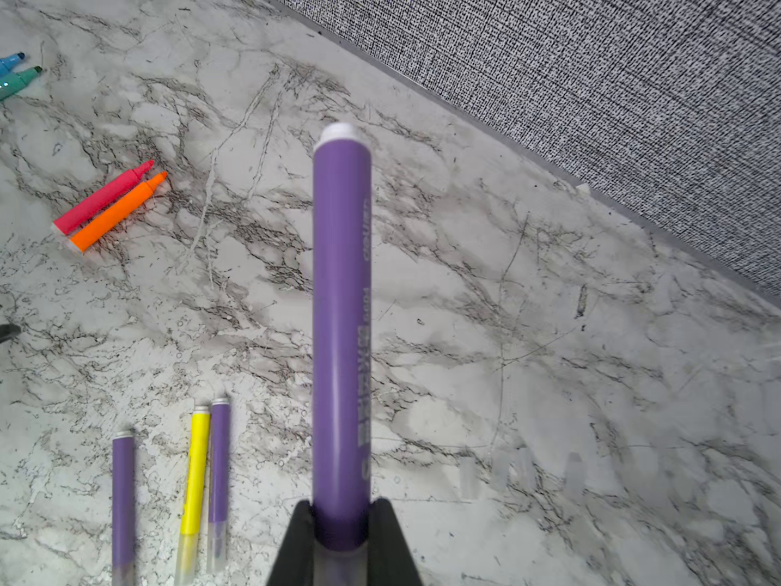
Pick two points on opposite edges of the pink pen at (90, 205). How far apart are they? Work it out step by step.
Actual size ~ 12.1 cm
Edges: (56, 231), (153, 160)
Size in pixels = sqrt((153 - 56)**2 + (231 - 160)**2) = 120 px
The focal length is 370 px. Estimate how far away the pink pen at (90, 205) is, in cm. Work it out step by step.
Depth = focal length * actual size / size in pixels = 370 * 12.1 / 120 = 37.3 cm
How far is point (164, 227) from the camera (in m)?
0.399
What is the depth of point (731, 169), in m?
0.427
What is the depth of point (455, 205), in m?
0.461
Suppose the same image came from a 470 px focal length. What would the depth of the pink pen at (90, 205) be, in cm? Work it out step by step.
Depth = focal length * actual size / size in pixels = 470 * 12.1 / 120 = 47.4 cm
